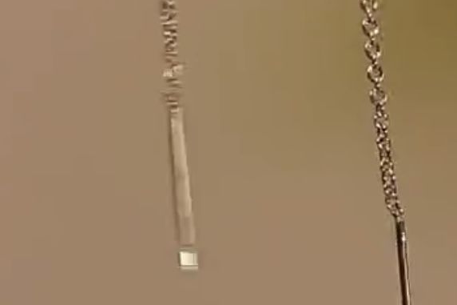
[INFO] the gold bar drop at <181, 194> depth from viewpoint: 0.17m
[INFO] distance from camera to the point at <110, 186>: 0.19m
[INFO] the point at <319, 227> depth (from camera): 0.18m
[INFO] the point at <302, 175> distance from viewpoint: 0.19m
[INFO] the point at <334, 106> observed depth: 0.18m
